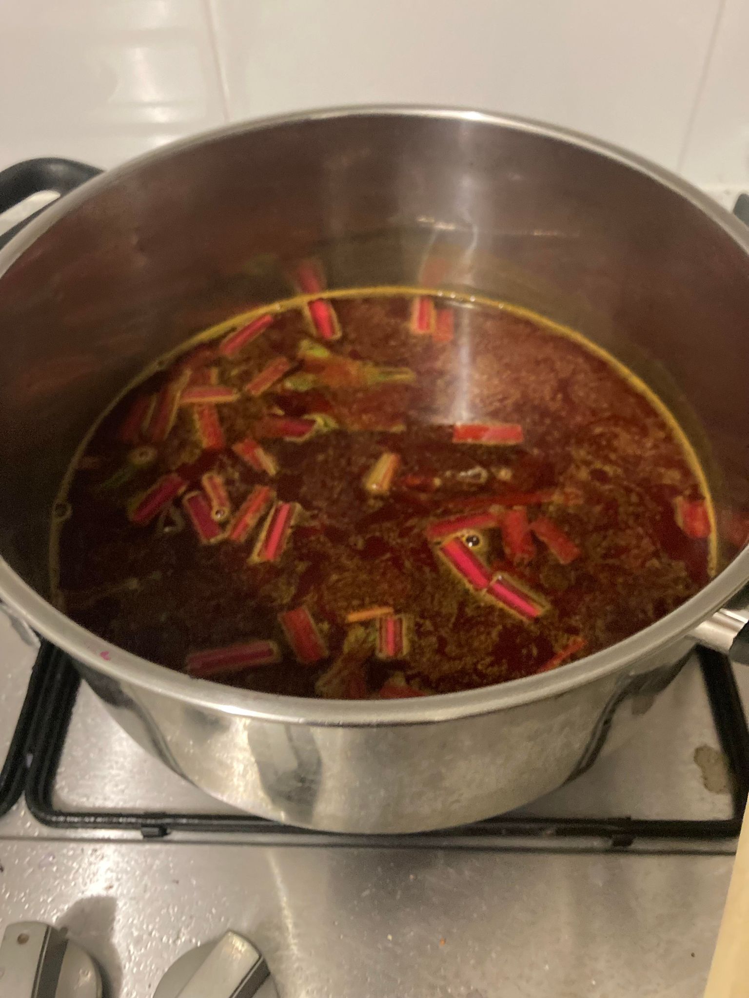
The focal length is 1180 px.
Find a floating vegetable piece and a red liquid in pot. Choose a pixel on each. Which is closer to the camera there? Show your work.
Floating vegetable piece: at (232, 659), depth ≈ 42.4 cm
Red liquid in pot: at (383, 502), depth ≈ 46.7 cm
Depths: 42.4 < 46.7
Answer: floating vegetable piece
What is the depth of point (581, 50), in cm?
48.1
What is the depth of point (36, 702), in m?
0.424
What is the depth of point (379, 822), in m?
0.364
